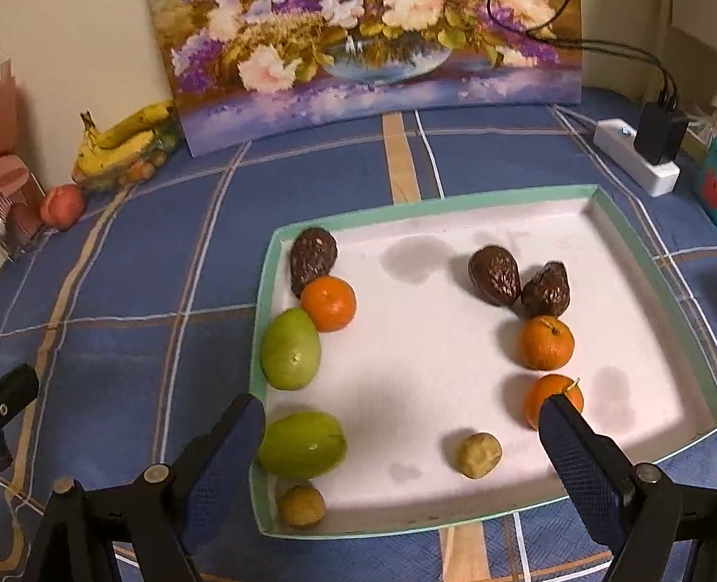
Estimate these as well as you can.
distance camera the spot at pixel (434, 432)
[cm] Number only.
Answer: 20.3
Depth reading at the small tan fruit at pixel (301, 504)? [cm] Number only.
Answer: 17.3
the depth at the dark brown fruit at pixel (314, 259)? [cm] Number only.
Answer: 27.3
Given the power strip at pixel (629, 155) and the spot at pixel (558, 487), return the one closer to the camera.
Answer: spot at pixel (558, 487)
